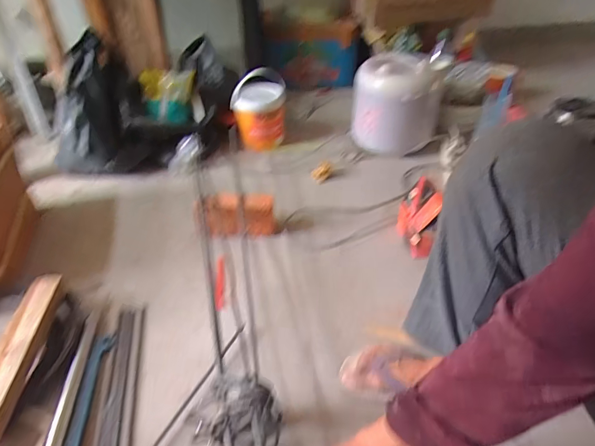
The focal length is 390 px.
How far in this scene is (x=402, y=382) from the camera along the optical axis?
636 millimetres

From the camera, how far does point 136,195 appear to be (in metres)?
1.032

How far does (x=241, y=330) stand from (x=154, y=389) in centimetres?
18.7

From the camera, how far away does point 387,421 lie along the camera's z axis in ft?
1.395

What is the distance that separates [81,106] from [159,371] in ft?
2.299

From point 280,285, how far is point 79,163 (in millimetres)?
683

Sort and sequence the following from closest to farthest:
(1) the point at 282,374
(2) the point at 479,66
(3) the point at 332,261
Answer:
1. (1) the point at 282,374
2. (3) the point at 332,261
3. (2) the point at 479,66

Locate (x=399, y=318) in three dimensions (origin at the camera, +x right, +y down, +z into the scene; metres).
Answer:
(0.216, 0.203, 0.826)

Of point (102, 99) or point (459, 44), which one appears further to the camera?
point (459, 44)

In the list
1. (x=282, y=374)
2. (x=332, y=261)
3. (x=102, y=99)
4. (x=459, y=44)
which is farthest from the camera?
(x=459, y=44)

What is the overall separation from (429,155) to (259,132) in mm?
540

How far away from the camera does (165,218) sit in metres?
1.009

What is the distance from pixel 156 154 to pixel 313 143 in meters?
0.513

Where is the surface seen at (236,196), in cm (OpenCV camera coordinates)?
(-13.9, -6.1, 89.8)

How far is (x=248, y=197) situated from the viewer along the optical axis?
0.905 metres

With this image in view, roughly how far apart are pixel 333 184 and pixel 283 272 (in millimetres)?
388

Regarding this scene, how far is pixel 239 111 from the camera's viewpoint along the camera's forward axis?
1.173 meters

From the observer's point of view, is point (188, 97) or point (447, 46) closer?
point (188, 97)

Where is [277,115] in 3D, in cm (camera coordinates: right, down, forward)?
(-6.2, -33.0, 120.0)

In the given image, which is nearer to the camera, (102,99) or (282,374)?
(282,374)

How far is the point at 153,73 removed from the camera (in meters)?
1.112

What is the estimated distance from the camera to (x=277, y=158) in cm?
120.4

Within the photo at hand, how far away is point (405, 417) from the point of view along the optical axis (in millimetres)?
413
